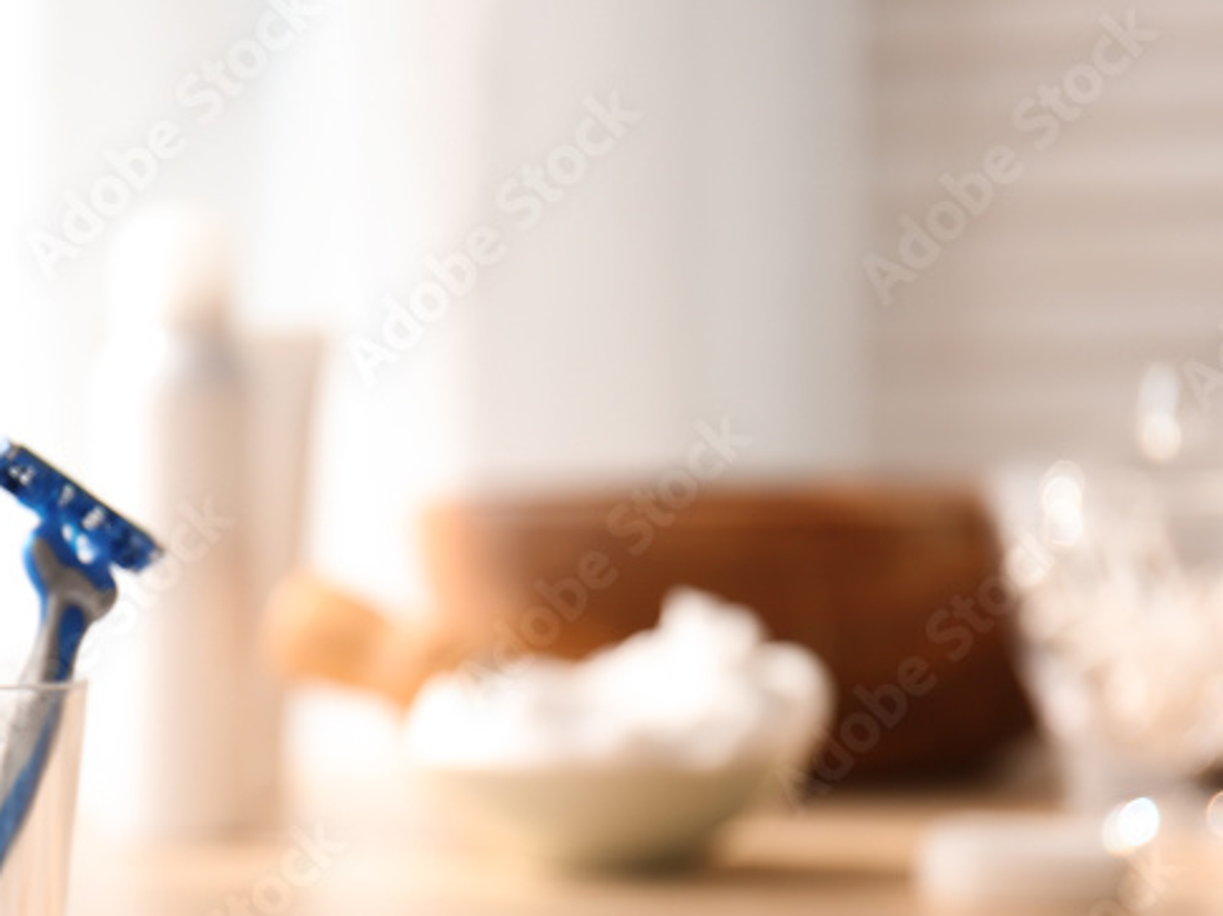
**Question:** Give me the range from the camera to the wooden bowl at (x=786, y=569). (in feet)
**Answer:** ~4.1 ft.

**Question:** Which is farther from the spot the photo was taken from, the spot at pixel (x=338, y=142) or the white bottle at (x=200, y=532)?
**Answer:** The spot at pixel (x=338, y=142).

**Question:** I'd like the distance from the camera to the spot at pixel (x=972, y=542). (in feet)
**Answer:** ~4.2 ft.

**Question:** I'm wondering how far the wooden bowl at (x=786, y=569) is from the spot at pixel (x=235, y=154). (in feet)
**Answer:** ~1.3 ft.

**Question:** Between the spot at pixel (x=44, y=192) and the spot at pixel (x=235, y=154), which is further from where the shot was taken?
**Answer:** The spot at pixel (x=235, y=154).

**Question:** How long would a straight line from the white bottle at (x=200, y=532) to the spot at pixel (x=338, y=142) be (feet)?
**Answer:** ~1.8 ft.

